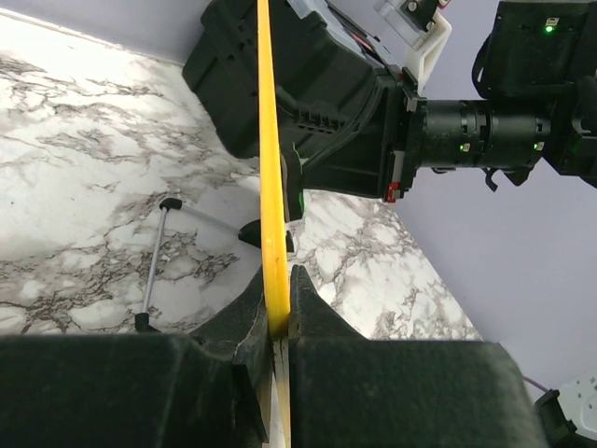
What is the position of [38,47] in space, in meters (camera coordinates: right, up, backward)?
(-0.278, 0.192, -0.383)

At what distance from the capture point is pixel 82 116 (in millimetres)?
372

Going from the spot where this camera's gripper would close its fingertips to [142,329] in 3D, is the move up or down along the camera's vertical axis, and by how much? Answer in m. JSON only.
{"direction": "down", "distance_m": 0.062}

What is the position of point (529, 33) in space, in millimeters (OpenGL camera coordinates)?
(158, 135, -250)

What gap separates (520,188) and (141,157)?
2.384ft

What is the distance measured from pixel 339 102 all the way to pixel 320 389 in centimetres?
54.5

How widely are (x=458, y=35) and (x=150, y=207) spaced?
2.417 ft

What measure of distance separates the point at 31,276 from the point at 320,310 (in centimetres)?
25.4

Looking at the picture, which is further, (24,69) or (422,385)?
(24,69)

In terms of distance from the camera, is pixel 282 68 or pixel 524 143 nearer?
pixel 524 143

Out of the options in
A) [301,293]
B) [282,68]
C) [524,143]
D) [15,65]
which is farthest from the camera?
[282,68]

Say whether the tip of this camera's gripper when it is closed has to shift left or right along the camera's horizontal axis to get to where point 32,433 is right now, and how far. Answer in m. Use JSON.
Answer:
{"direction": "left", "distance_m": 0.016}

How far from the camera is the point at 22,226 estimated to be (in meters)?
0.272

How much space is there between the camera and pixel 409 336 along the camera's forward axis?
0.590 m

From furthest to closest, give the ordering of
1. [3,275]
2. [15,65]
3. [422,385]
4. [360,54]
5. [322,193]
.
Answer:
[322,193], [360,54], [15,65], [3,275], [422,385]

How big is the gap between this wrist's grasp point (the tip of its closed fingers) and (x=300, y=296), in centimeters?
4.3

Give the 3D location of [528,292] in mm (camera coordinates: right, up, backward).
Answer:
(490, -138, -779)

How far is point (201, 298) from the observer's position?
0.348 meters

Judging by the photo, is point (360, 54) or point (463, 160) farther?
point (360, 54)

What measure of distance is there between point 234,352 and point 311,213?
0.531 metres

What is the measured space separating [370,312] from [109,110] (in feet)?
1.423

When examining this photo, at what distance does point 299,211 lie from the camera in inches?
13.71

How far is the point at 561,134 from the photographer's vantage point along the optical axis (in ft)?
0.904

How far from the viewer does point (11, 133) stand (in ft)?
1.009

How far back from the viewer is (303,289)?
0.372ft

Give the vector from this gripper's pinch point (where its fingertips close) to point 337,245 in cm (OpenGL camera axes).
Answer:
(6.5, -0.8, -44.2)

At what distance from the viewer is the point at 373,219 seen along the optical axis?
758 millimetres
